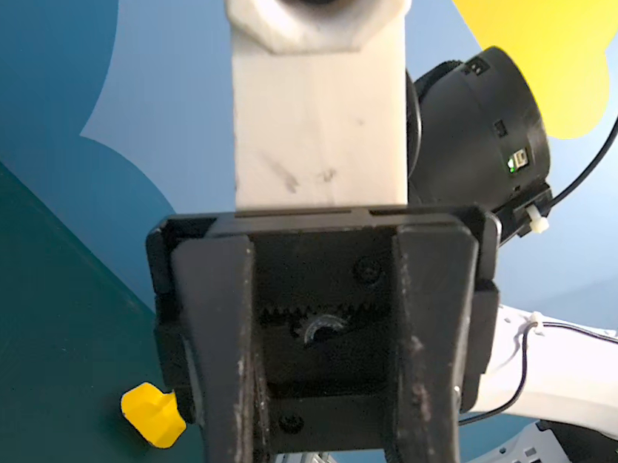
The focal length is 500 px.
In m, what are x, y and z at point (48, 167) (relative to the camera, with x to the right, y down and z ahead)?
(-0.317, -0.065, 0.642)

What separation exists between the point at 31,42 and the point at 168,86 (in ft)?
0.515

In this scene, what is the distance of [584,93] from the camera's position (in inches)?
21.66

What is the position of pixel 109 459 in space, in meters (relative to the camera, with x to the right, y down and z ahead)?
(-0.192, 0.205, 0.449)

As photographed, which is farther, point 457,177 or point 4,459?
point 4,459

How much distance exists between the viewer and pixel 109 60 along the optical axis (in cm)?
60.8

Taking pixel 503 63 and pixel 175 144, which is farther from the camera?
pixel 175 144

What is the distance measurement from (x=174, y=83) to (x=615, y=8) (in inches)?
18.03

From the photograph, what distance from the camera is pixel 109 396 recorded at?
0.503 m

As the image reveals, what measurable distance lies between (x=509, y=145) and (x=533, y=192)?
24 millimetres

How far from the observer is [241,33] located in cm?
11.4

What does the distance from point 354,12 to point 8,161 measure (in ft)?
2.163

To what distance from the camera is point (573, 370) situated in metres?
0.299

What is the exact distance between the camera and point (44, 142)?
0.636 metres

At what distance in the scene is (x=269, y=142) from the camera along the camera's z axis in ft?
0.415

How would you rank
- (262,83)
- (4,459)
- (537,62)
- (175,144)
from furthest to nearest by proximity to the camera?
(175,144), (537,62), (4,459), (262,83)

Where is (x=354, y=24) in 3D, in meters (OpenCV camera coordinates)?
(0.009, -0.036, 0.105)

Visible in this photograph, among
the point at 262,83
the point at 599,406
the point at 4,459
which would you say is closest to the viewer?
the point at 262,83

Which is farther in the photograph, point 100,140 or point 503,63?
point 100,140

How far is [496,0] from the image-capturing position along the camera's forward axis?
54.2cm

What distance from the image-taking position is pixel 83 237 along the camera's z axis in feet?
2.158

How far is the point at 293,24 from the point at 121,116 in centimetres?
56.0

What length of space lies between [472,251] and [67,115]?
619mm
